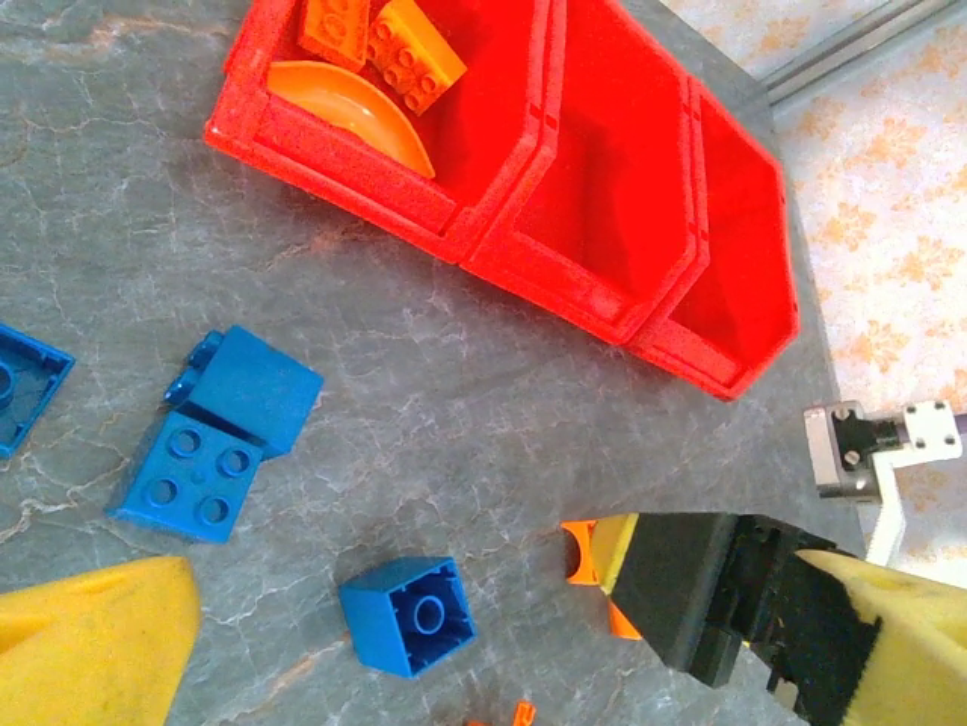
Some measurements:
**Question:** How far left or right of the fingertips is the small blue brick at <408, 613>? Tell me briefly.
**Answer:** 2.7 cm left, approximately.

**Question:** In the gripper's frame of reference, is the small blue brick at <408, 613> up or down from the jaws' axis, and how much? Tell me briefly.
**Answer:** Estimate: 10.3 cm down.

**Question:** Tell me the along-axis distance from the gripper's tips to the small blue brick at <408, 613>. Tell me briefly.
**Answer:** 8.5 cm.

